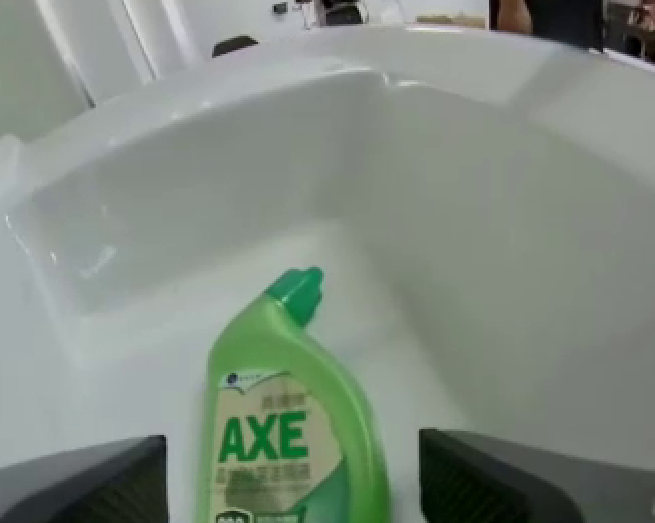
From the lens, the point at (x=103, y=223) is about 0.195m away.
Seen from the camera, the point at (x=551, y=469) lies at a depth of 0.048m.
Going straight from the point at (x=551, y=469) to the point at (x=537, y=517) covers 0.014m.
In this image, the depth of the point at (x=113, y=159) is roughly 0.184m.
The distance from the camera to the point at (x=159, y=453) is 0.063m.
